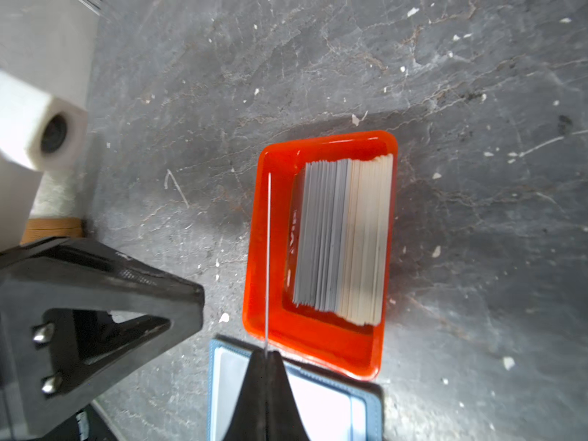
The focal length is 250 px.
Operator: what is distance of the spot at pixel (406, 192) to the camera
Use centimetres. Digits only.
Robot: 18
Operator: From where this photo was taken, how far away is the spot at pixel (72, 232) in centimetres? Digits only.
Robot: 39
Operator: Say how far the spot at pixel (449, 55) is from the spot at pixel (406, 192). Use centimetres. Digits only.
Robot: 9
